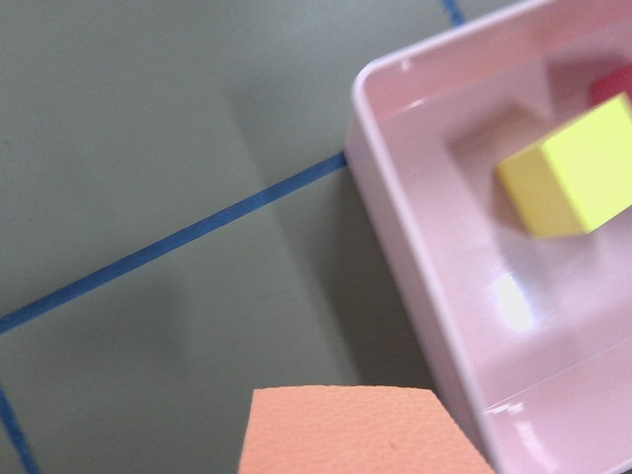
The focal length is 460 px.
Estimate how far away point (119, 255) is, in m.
0.315
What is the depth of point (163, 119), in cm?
32.0
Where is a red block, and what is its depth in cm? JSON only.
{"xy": [617, 83], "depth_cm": 32.1}
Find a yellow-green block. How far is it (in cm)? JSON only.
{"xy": [567, 183], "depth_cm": 27.8}
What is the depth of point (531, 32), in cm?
28.1
